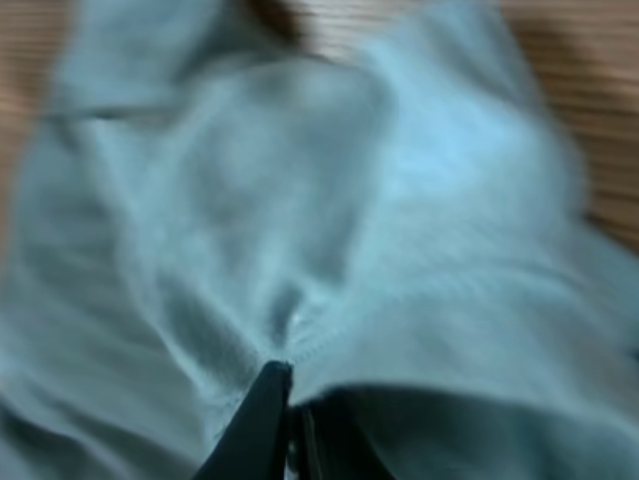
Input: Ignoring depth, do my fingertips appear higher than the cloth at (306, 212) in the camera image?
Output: no
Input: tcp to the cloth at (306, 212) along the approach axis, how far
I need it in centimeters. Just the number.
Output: 4
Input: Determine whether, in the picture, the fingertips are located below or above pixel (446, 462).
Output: above
